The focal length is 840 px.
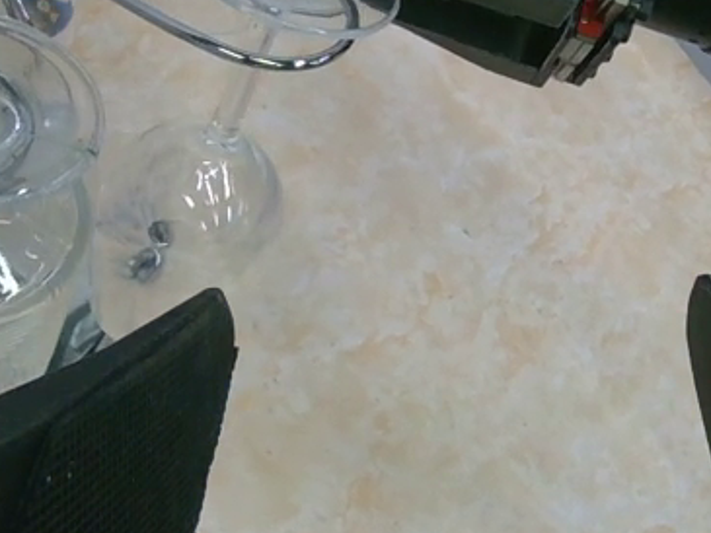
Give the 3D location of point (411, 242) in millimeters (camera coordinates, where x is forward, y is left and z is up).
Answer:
(632, -44, 19)

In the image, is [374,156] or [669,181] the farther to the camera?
[669,181]

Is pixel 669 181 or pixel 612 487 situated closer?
pixel 612 487

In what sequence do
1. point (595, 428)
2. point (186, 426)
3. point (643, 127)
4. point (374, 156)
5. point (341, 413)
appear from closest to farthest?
point (186, 426)
point (341, 413)
point (595, 428)
point (374, 156)
point (643, 127)

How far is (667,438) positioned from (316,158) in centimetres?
33.8

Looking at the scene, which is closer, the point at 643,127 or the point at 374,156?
the point at 374,156

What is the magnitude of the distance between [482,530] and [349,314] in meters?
0.166

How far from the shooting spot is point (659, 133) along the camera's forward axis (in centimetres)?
77.3

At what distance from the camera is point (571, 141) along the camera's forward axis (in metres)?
0.731

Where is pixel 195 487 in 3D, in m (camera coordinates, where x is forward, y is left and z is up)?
(0.134, 0.023, -0.033)

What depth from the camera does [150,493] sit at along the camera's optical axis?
115 millimetres

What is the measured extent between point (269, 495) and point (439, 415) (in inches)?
4.89

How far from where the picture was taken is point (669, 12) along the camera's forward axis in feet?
0.799

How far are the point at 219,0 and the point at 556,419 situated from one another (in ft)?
1.442

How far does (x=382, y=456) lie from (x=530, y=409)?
118 millimetres

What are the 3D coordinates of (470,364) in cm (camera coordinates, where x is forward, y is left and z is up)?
(60.0, -8.3, -6.9)

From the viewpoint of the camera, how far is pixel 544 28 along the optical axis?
27.0 centimetres

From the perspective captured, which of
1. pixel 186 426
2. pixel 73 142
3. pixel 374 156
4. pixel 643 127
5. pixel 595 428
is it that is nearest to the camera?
pixel 186 426

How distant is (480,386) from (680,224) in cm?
27.1

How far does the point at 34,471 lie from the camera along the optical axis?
86 millimetres

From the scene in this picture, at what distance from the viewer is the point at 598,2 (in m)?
0.235

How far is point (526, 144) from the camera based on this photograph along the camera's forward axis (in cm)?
71.3

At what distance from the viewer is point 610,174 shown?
72.9 cm
